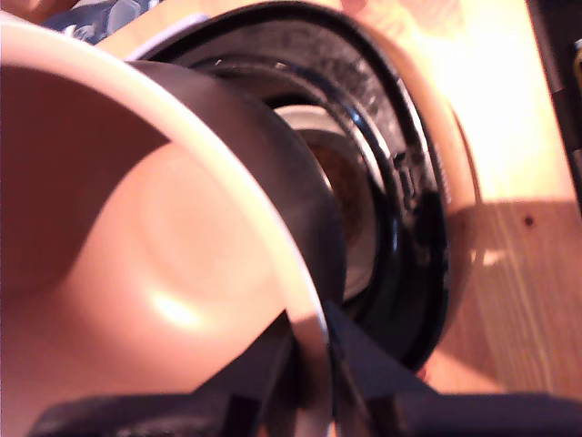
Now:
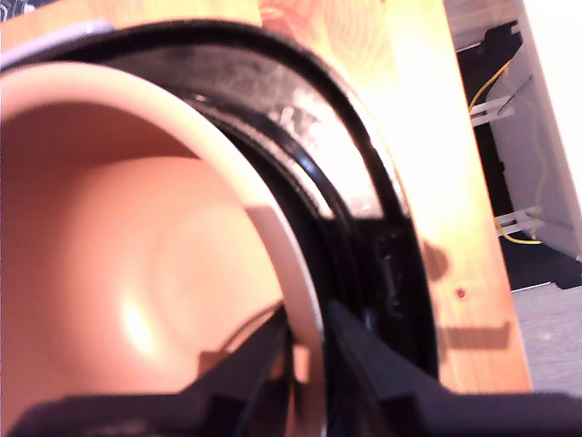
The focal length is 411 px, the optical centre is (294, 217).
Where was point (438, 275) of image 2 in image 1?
[505, 206]
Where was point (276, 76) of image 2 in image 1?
[320, 37]
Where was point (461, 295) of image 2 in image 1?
[529, 223]
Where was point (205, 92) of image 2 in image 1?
[271, 56]
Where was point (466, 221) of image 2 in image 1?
[533, 151]
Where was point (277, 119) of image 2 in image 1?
[322, 71]
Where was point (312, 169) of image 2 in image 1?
[347, 108]
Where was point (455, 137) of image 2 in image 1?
[522, 70]
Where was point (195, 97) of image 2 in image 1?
[263, 63]
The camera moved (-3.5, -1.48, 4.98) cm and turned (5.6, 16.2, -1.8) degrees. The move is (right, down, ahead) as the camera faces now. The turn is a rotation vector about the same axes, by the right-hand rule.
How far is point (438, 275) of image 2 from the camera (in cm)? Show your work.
Match in image 1: (505, 206)
Lens distortion: small
Without the rotation = (505, 206) rotated by (-5.6, -16.2, 1.8) degrees = (374, 250)
Parallax in x = 374 - 438 = -64 px
Pixels from centre = 374 - 294 = 80 px
Depth = (focal length * move right - pixels from centre * move ahead) / parallax = (411 * (-3.5) - 80 * 4.98) / (-64) = (-1438.5 - 398.4) / (-64) = -1836.9 / (-64) = 28.7 cm
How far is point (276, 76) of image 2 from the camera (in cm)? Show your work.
Match in image 1: (320, 37)
Lens distortion: small
Without the rotation = (320, 37) rotated by (-5.6, -16.2, 1.8) degrees = (208, 79)
Parallax in x = 208 - 276 = -68 px
Pixels from centre = 208 - 294 = -86 px
Depth = (focal length * move right - pixels from centre * move ahead) / parallax = (411 * (-3.5) - (-86) * 4.98) / (-68) = (-1438.5 - (-428.28)) / (-68) = -1010.22 / (-68) = 14.9 cm
